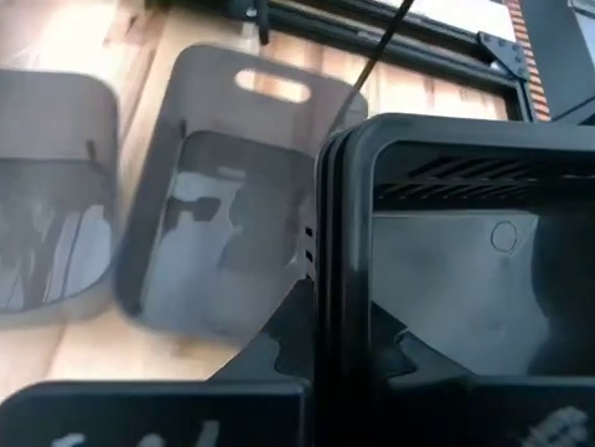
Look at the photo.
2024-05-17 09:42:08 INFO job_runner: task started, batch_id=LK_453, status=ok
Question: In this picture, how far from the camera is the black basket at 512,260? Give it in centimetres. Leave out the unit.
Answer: 16.5

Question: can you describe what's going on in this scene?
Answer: a black plastic basket with slotted sides fills the right side of the view, close to the camera, with dark gripper parts along the bottom edge. behind it, two blurry grey bins sit on a light wooden surface. there's a black metal frame near the top and a strip with orange and dark stripes in the top right.

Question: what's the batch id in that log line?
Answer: the batch id is LK_453.

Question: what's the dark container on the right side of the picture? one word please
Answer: basket

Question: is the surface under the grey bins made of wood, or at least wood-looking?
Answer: yes, it has a light wood look with visible grain.

